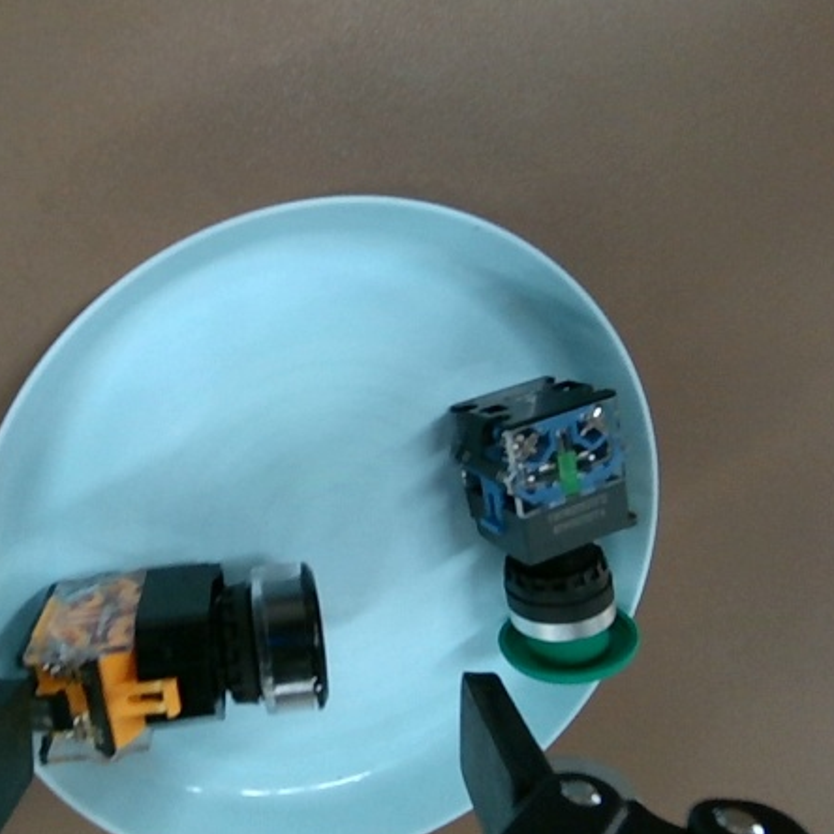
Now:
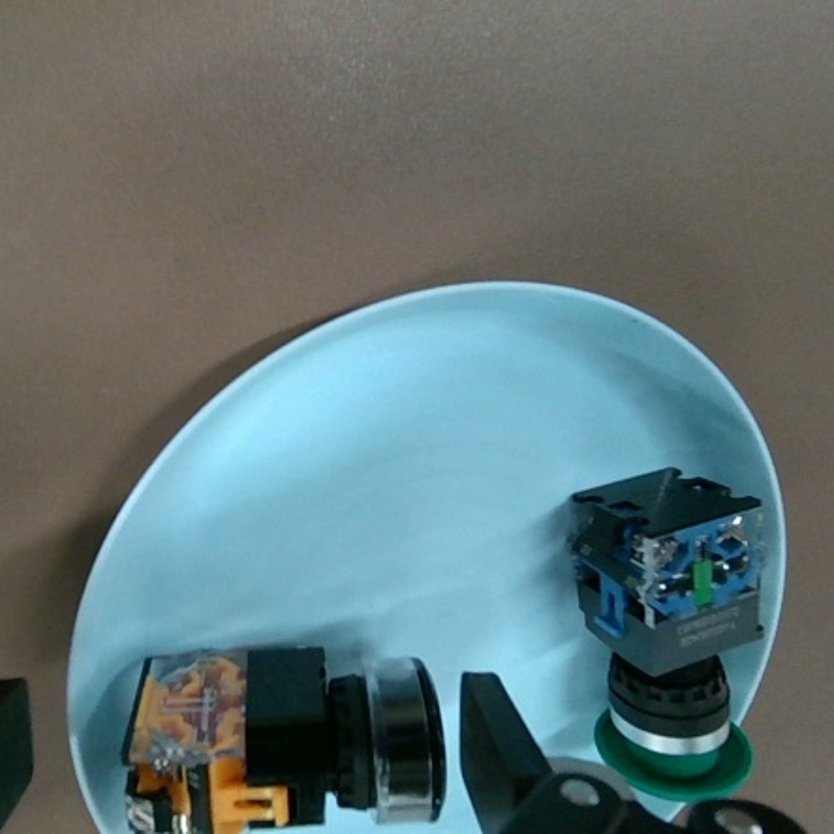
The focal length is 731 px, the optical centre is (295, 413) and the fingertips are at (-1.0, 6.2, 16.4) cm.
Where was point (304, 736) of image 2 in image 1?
[190, 633]
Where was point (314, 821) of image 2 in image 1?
[207, 713]
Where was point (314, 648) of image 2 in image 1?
[211, 564]
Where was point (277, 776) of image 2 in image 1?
[165, 670]
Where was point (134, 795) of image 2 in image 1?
[34, 698]
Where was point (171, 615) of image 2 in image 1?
[73, 540]
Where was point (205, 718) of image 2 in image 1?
[101, 626]
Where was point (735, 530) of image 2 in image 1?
[595, 422]
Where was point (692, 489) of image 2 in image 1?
[560, 390]
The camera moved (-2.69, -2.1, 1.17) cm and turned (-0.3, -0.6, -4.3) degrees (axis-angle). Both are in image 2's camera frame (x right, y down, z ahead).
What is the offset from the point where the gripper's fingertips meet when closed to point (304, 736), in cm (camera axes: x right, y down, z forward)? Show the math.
In image 1: (190, 633)
Lens distortion: small
Without the rotation = (190, 633) rotated by (0.3, 0.6, 4.3) degrees = (182, 620)
Shift in x = 182 - 304 = -122 px
Pixels from centre = 182 - 295 = -113 px
Depth = (focal length * move right - pixels from centre * move ahead) / shift = (731 * (-2.69) - (-113) * 1.17) / (-122) = (-1966.39 - (-132.21)) / (-122) = -1834.18 / (-122) = 15.0 cm
Right of the camera = (x - centre x) * depth / focal length = (304 - 295) * 15.0 / 731 = 0.2 cm
Down from the camera = (y - centre y) * depth / focal length = (736 - 413) * 15.0 / 731 = 6.6 cm
Offset = (right, down, depth) - fingertips = (0.2, 6.6, 15.0) - (-1.0, 6.2, 16.4) = (1.2, 0.4, -1.4) cm
If I closed now, would that point be between the fingertips? yes
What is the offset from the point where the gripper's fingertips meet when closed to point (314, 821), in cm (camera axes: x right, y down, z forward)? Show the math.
In image 1: (207, 713)
Lens distortion: small
Without the rotation = (207, 713) rotated by (0.3, 0.6, 4.3) degrees = (193, 701)
Shift in x = 193 - 314 = -121 px
Pixels from centre = 193 - 295 = -102 px
Depth = (focal length * move right - pixels from centre * move ahead) / shift = (731 * (-2.69) - (-102) * 1.17) / (-121) = (-1966.39 - (-119.34)) / (-121) = -1847.05 / (-121) = 15.3 cm
Right of the camera = (x - centre x) * depth / focal length = (314 - 295) * 15.3 / 731 = 0.4 cm
Down from the camera = (y - centre y) * depth / focal length = (821 - 413) * 15.3 / 731 = 8.5 cm
Offset = (right, down, depth) - fingertips = (0.4, 8.5, 15.3) - (-1.0, 6.2, 16.4) = (1.4, 2.3, -1.1) cm
If I closed now, would that point be between the fingertips? no
